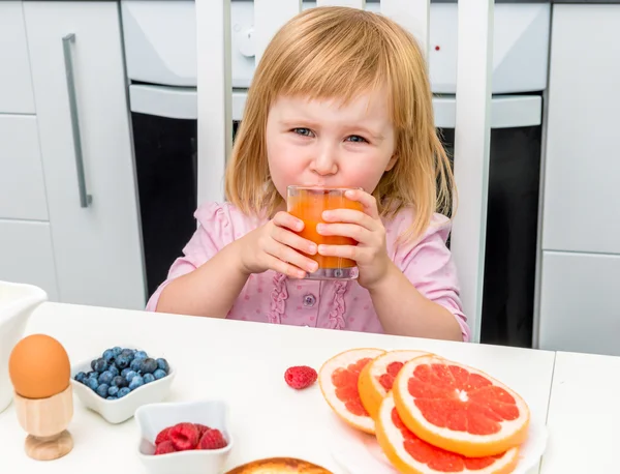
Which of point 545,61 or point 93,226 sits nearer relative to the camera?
point 545,61

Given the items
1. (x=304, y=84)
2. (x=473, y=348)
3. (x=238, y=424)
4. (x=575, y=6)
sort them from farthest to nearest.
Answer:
(x=575, y=6), (x=304, y=84), (x=473, y=348), (x=238, y=424)

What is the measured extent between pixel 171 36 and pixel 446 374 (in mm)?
1328

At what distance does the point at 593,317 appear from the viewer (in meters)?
1.81

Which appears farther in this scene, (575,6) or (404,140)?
(575,6)

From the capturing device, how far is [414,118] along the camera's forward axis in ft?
3.79

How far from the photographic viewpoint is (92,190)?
6.61 ft

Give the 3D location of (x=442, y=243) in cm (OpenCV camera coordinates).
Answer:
(20, 1, 120)

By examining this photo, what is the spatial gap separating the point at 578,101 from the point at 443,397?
115 centimetres

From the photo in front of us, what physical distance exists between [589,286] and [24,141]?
56.4 inches

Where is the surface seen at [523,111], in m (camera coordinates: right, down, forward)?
(0.45, -0.26, 1.66)

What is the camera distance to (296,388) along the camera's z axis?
77 cm

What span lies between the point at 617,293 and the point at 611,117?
1.32 ft

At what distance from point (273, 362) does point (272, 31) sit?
615 mm

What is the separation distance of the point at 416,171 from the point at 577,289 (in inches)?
29.7

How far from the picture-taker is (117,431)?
2.31 feet

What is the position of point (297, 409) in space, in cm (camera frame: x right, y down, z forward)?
(-1, 16, 74)

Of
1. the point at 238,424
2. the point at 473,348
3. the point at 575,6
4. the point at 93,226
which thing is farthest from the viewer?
the point at 93,226

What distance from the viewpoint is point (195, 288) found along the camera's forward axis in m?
1.13

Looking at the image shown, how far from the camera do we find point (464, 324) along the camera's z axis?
43.8 inches

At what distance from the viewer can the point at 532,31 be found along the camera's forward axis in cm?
161

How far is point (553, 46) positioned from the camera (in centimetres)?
161

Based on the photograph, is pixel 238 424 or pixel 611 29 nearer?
pixel 238 424
